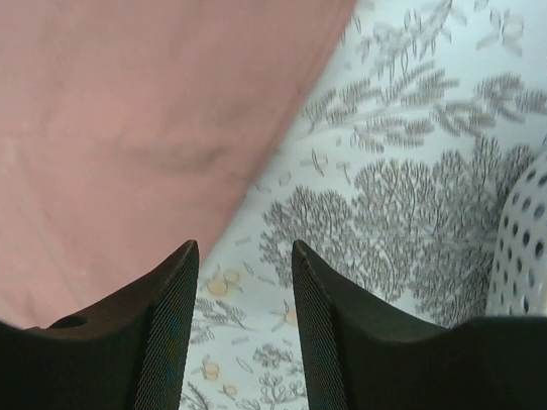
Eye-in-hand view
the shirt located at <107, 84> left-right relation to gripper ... left
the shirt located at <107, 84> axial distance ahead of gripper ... 8.5 cm
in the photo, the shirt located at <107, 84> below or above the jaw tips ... above
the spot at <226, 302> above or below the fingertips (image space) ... below
